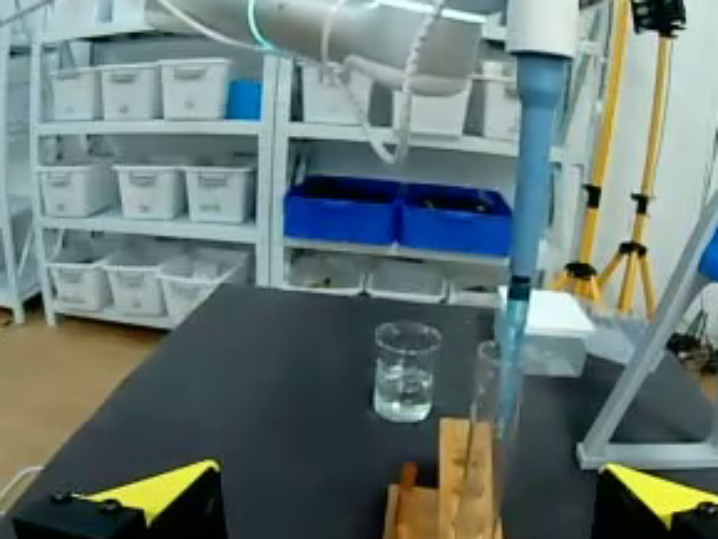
Q: The spot at 140,358 or the spot at 326,421, which one's closer?
A: spot at 326,421
Q: I'd like the distance from the camera to the spot at 103,294. Measure in m. Digits only.
A: 2.17
Q: Answer this for the image: the spot at 495,480 closer to the camera than the spot at 701,127? Write 1 for yes and 0 for no.
A: 1
Q: Distance from camera to the spot at 127,115: does it exceed 4 m? Write 1 for yes and 0 for no.
A: 0
Q: distance from camera to the spot at 664,199 (m)? Digits only.
A: 2.25
Q: How distant is the spot at 495,480 from the spot at 664,199 (m)? Digits only.
A: 2.53
